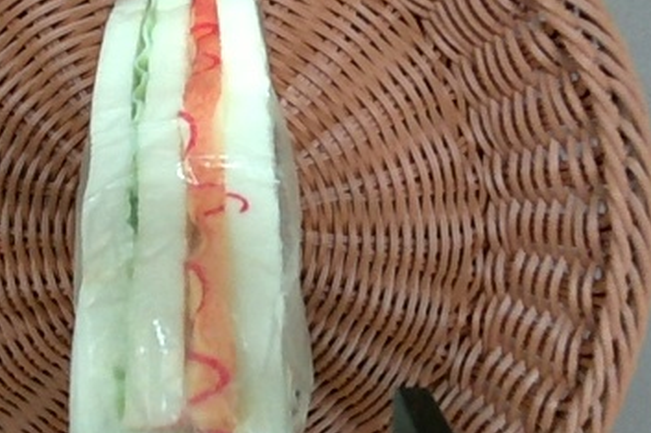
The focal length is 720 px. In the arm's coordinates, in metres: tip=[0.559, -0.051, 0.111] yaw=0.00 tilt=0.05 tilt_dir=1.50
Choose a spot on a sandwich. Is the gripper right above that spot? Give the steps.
Sandwich: pixel (190, 253)
Spot straight below the gripper: (188, 398)
Offset right in the image ~ 0.001 m
Offset up in the image ~ 0.033 m
Image right, in the arm's axes = (cos(yaw), sin(yaw)) = (cos(0.00), sin(0.00)) = (1.000, 0.000)
Image up, in the arm's axes = (-sin(yaw), cos(yaw)) = (0.000, 1.000)
Move = offset right * image right + offset up * image up = 0.001 * (1.000, 0.000) + 0.033 * (0.000, 1.000) = (0.001, 0.033) m
Goal = tip + move = (0.559, -0.051) + (0.001, 0.033) = (0.560, -0.018) m
Length of the move = sqrt(0.001**2 + 0.033**2) = 0.033 m
Lined up (within 0.02 m)? 0.033 >= 0.02, so no
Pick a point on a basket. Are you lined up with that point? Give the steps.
Basket: pixel (476, 87)
Spot straight below the gripper: (188, 398)
Offset right in the image ~ 0.094 m
Offset up in the image ~ 0.069 m
Image right, in the arm's axes = (cos(yaw), sin(yaw)) = (cos(0.00), sin(0.00)) = (1.000, 0.000)
Image up, in the arm's axes = (-sin(yaw), cos(yaw)) = (0.000, 1.000)
Move = offset right * image right + offset up * image up = 0.094 * (1.000, 0.000) + 0.069 * (0.000, 1.000) = (0.094, 0.069) m
Goal = tip + move = (0.559, -0.051) + (0.094, 0.069) = (0.653, 0.018) m
Length of the move = sqrt(0.094**2 + 0.069**2) = 0.117 m
Lined up (within 0.02 m)? 0.117 >= 0.02, so no
